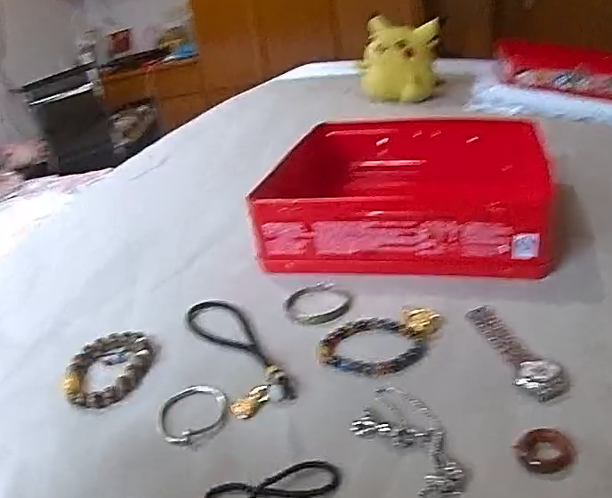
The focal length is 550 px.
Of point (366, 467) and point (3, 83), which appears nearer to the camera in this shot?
point (366, 467)

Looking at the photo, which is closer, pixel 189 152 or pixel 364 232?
pixel 364 232

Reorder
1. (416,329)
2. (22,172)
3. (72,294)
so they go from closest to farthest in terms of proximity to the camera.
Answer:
(416,329)
(72,294)
(22,172)

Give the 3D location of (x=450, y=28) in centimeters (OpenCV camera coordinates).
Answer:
(64.8, -109.1, 242.8)

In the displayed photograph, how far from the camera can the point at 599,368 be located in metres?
0.304

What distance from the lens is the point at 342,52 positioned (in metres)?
2.401

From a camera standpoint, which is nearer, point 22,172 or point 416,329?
point 416,329

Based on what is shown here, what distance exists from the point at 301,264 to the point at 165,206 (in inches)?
10.84

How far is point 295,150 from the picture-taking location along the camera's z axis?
56.5 cm

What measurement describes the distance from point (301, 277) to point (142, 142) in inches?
98.32

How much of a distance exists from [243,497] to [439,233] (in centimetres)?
24.4

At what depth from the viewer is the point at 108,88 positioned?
2.896m

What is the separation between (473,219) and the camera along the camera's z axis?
39.5cm

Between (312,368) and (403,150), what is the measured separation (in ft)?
1.128

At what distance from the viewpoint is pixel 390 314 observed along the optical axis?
1.281 feet

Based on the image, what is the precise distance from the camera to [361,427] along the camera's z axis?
0.976 ft

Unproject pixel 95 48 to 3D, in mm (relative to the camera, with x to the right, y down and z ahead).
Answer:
(-1406, -1362, 3266)

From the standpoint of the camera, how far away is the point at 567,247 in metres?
0.439

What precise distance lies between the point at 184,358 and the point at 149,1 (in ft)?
11.242

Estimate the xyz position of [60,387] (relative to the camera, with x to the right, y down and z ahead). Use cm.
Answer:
(-19.1, 9.7, 38.0)

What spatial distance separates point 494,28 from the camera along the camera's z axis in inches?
94.89

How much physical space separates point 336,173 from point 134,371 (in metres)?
0.363

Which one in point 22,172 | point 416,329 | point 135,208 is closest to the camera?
point 416,329
